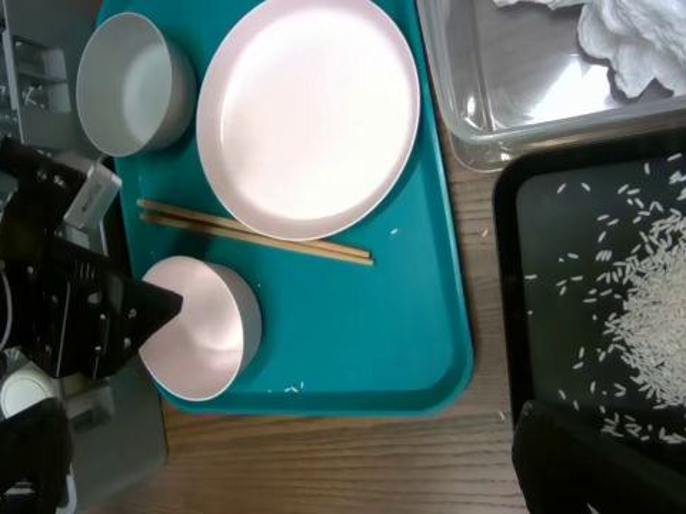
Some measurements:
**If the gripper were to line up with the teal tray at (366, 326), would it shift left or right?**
Confirmed: right.

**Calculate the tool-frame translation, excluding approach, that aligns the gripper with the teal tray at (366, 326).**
Shift 0.056 m right and 0.124 m down.

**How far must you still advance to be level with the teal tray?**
Looks like 0.226 m.

